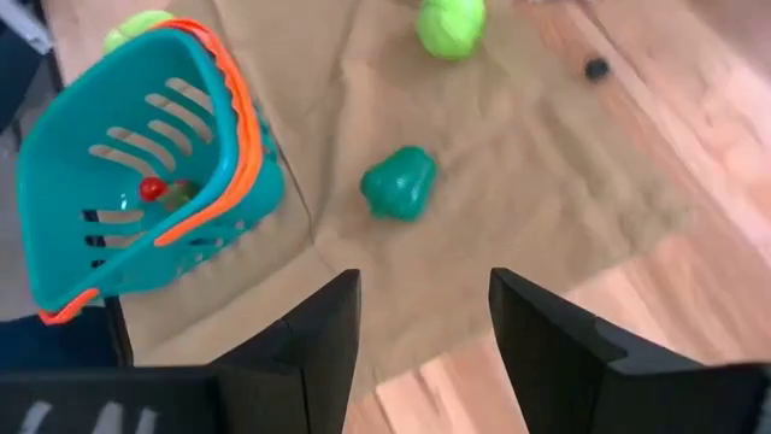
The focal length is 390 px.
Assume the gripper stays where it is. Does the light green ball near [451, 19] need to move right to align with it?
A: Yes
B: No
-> B
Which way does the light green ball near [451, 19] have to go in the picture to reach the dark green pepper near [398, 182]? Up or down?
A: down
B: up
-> A
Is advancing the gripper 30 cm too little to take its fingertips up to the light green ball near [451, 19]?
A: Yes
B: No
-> B
